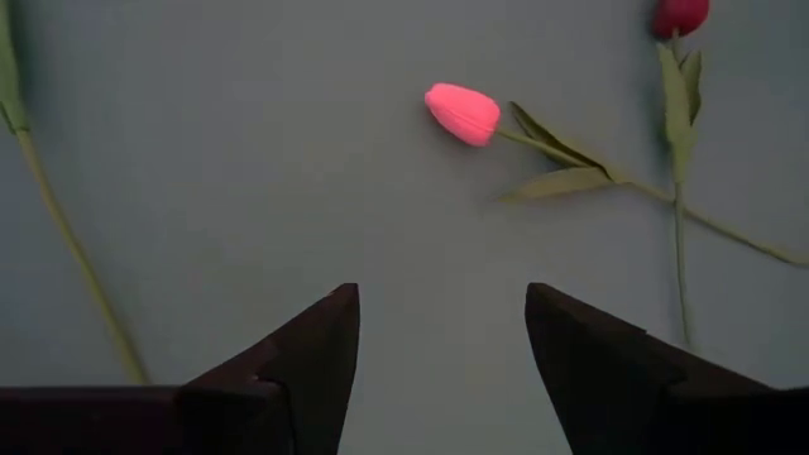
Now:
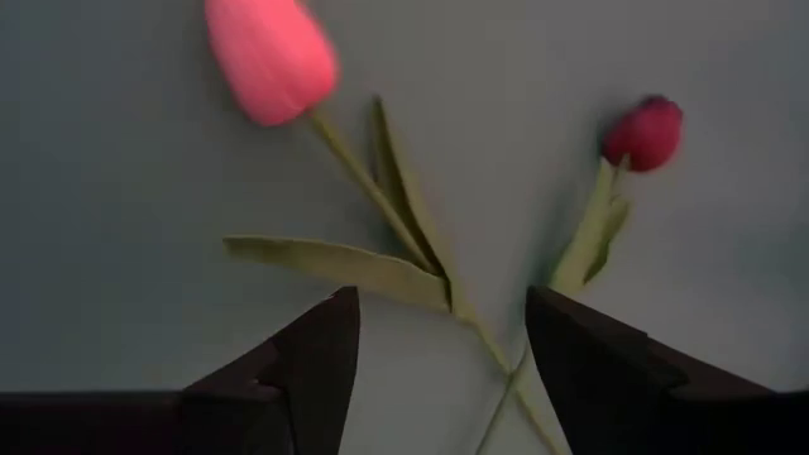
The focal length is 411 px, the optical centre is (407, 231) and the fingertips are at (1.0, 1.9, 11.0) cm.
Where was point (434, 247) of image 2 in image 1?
[580, 152]
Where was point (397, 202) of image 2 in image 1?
[547, 140]
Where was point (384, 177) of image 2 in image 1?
[533, 132]
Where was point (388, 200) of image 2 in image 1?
[542, 141]
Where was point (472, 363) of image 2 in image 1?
[643, 205]
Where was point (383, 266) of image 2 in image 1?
[561, 177]
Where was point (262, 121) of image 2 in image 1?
[478, 144]
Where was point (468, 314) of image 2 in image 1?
[623, 179]
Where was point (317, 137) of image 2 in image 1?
[502, 137]
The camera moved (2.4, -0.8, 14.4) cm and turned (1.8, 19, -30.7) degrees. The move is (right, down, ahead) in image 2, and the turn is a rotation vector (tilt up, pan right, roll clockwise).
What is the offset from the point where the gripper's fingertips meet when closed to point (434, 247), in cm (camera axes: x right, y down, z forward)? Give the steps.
Match in image 1: (580, 152)
Lens distortion: small, but the shift is too small to rely on once the turn is undone
Estimated depth: about 15.3 cm
Right of the camera = (x - centre x) * depth / focal length = (434 - 407) * 15.3 / 411 = 1.0 cm
Down from the camera = (y - centre y) * depth / focal length = (247 - 231) * 15.3 / 411 = 0.6 cm
Offset = (right, down, depth) - fingertips = (1.0, 0.6, 15.3) - (1.0, 1.9, 11.0) = (0.0, -1.3, 4.3) cm
Between the fingers? no
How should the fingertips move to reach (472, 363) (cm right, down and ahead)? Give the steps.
Match in image 1: (643, 205)
Lens distortion: small
Without the rotation = (643, 205) rotated by (-1.8, -19, 30.7) degrees = (472, 296)
Disparity in y = 296 - 363 = -67 px
Pixels from centre = 296 - 231 = 65 px
Depth = (focal length * move down - pixels from centre * move ahead) / disparity = (411 * (-0.8) - 65 * 14.4) / (-67) = (-328.8 - 936) / (-67) = -1264.8 / (-67) = 18.9 cm
Right of the camera = (x - centre x) * depth / focal length = (472 - 407) * 18.9 / 411 = 3.0 cm
Down from the camera = (y - centre y) * depth / focal length = (363 - 231) * 18.9 / 411 = 6.1 cm
Offset = (right, down, depth) - fingertips = (3.0, 6.1, 18.9) - (1.0, 1.9, 11.0) = (2.0, 4.2, 7.9) cm
Between the fingers? no
